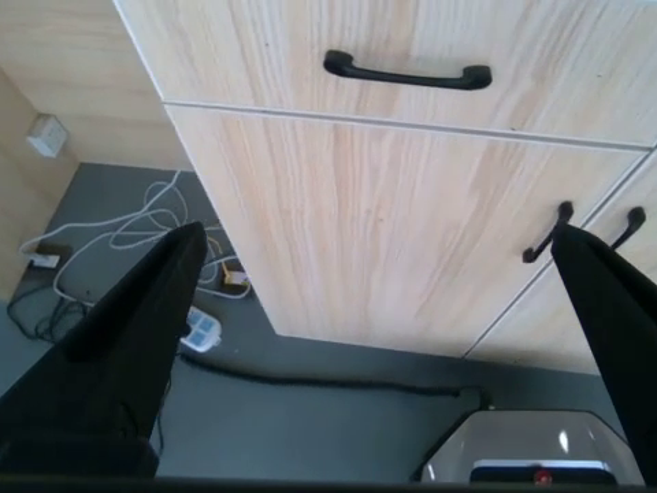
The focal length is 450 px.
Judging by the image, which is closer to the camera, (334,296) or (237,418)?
(334,296)

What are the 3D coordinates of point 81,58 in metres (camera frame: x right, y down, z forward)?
(-0.521, -0.398, 0.992)

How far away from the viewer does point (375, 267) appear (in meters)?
0.662

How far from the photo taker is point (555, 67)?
32.5cm

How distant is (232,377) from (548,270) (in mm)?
732

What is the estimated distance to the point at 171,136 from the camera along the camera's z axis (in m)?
1.150

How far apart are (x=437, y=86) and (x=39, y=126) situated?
114.9 cm

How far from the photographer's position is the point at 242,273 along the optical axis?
3.744 ft

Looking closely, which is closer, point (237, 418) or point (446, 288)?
point (446, 288)

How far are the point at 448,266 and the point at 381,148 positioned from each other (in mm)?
254

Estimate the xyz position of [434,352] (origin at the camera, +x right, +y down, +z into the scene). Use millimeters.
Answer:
(240, 239, 1000)

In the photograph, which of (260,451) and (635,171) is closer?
(635,171)

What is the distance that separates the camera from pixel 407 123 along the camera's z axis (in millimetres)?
400

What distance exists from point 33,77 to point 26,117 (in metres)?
0.115

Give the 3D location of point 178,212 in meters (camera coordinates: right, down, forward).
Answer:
(-0.391, -0.087, 1.218)

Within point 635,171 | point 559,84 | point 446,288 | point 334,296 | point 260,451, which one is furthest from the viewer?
point 260,451

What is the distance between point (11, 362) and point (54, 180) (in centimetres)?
46.7

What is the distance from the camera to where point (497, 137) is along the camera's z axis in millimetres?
397

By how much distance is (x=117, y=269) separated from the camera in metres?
1.168

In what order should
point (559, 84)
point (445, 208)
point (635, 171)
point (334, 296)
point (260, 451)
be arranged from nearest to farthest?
1. point (559, 84)
2. point (635, 171)
3. point (445, 208)
4. point (334, 296)
5. point (260, 451)

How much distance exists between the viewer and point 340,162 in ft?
1.515

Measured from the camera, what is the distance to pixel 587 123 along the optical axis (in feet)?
1.198

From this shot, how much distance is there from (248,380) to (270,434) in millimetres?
130
